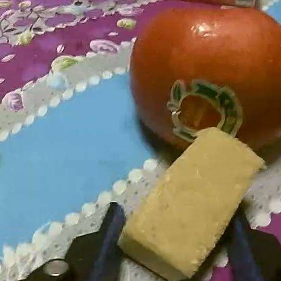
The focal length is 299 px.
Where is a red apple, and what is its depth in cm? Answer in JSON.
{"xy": [216, 71], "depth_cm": 11.1}
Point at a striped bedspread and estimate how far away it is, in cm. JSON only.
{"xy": [57, 129], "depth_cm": 14.6}
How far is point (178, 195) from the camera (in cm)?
9.1
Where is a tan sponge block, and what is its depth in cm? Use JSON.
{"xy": [192, 201], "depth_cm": 9.1}
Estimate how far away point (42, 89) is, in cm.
16.3
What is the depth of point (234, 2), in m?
0.251
